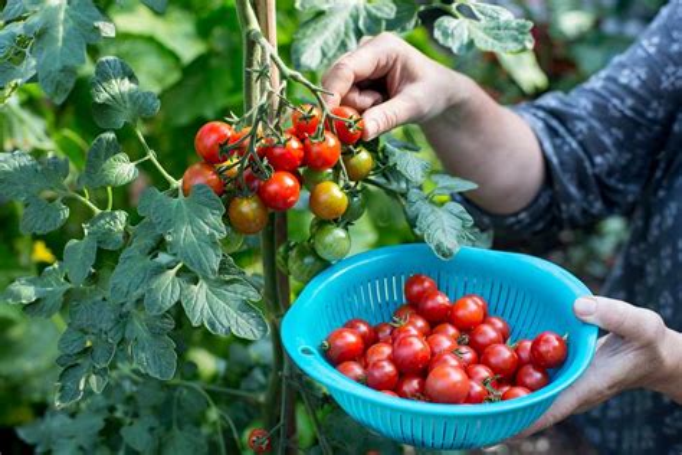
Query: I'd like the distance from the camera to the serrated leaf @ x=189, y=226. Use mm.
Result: 855mm
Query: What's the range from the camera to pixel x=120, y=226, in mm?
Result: 912mm
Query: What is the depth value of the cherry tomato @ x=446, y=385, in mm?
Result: 932mm
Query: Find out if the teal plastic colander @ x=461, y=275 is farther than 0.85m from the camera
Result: yes
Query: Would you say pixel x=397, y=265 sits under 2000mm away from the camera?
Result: yes
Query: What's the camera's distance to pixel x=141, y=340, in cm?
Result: 90.6cm
